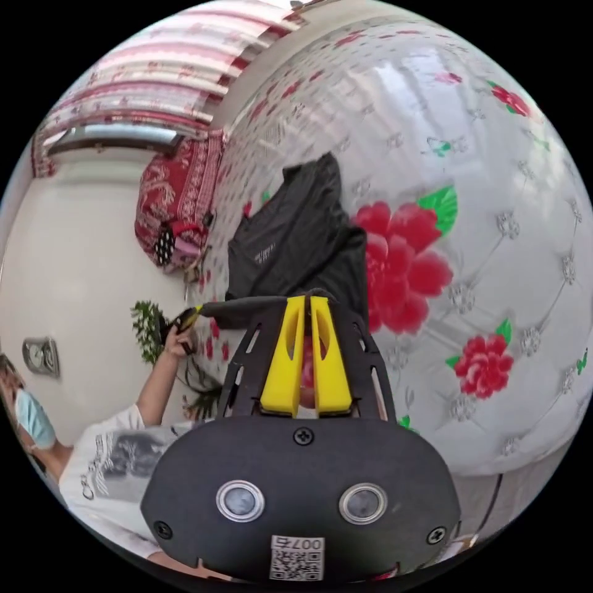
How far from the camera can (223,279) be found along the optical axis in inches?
30.17

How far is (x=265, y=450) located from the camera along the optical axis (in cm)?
4.1

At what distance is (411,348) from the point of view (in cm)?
21.4

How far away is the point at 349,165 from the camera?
0.956 feet

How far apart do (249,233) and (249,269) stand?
139 millimetres

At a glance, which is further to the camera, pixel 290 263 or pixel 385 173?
pixel 290 263

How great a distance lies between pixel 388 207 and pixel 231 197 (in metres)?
0.867

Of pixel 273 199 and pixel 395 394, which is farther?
pixel 273 199

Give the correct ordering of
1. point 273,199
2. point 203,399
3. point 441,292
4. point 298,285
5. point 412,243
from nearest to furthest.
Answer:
1. point 441,292
2. point 412,243
3. point 298,285
4. point 273,199
5. point 203,399

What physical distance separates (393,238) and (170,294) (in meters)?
1.811

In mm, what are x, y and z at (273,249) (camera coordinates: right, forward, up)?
(-68, 469, 151)

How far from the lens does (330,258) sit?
0.323 metres

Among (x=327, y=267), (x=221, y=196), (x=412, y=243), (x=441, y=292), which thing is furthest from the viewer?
(x=221, y=196)

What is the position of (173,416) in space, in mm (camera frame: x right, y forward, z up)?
(-1278, 1273, -1157)

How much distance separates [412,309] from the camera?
0.707 ft

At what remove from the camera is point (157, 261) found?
125.6 centimetres

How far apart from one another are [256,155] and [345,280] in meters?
0.805

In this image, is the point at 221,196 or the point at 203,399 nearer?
the point at 221,196

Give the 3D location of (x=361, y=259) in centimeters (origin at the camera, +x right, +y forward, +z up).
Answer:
(10.5, 26.9, 7.2)

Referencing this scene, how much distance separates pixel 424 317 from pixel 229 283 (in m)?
0.652

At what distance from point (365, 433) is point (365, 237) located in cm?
28.9

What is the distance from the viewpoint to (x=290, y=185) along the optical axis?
43.0cm

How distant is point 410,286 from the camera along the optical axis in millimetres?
219
